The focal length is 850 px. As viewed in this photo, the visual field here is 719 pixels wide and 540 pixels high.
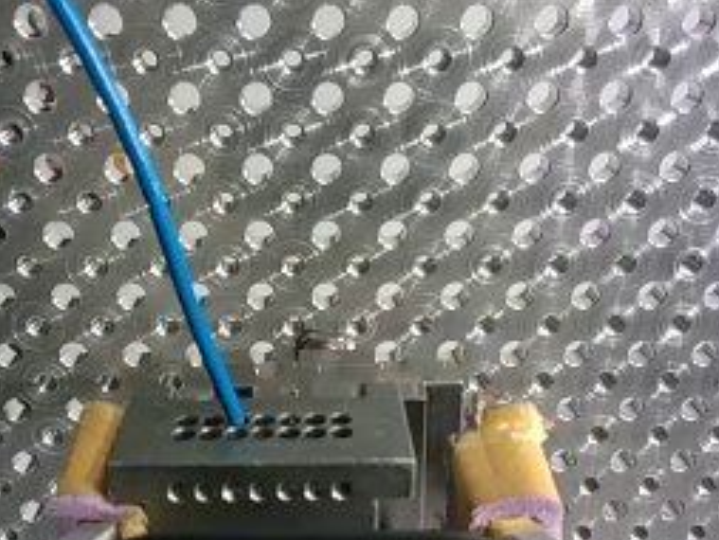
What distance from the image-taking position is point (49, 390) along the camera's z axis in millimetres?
279

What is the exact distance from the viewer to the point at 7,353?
0.276m

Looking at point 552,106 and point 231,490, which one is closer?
point 231,490

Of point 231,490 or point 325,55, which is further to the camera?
point 325,55

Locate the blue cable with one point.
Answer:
(149, 191)

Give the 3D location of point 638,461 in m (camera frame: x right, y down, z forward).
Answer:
(0.100, 0.069, 0.313)

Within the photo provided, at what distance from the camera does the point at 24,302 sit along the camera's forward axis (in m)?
0.268

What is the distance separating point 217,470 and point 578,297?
18.5cm

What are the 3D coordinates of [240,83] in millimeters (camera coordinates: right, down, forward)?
(-35, -54, 250)

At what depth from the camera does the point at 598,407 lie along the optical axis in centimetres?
30.3

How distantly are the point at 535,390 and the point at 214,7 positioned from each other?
0.164 meters

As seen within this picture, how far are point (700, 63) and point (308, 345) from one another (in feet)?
0.474

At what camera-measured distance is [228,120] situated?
253mm

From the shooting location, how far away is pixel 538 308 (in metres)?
0.286

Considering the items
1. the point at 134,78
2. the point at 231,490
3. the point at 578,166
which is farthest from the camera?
the point at 578,166

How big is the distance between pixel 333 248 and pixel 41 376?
0.107 meters

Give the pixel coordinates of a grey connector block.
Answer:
(262, 447)

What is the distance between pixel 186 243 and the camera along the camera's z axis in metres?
0.265

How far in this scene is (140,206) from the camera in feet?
0.853
